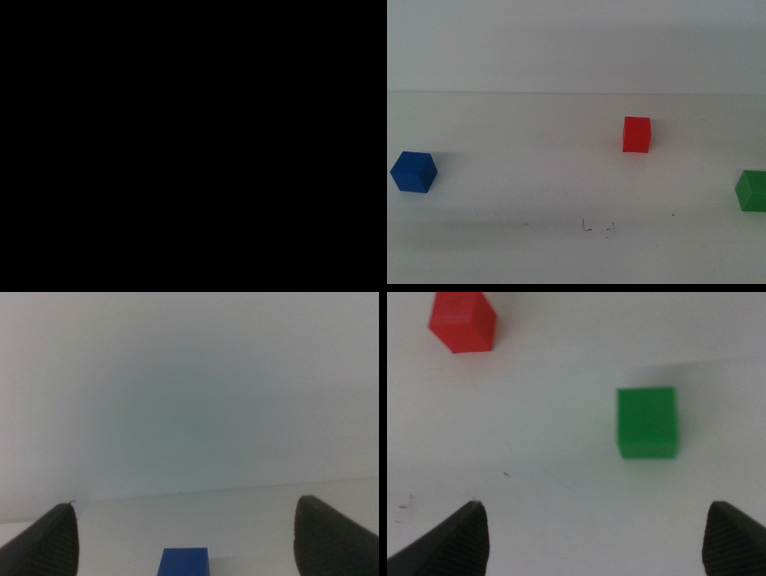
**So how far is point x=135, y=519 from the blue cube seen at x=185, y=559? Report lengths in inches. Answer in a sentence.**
The Euclidean distance from point x=135, y=519 to the blue cube seen at x=185, y=559 measures 8.6 in.

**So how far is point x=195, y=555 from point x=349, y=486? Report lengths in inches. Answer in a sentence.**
The Euclidean distance from point x=195, y=555 to point x=349, y=486 measures 14.2 in.

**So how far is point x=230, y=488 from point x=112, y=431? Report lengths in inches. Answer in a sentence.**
The Euclidean distance from point x=230, y=488 to point x=112, y=431 measures 9.4 in.

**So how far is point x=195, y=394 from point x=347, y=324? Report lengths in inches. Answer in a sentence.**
The Euclidean distance from point x=195, y=394 to point x=347, y=324 measures 10.2 in.

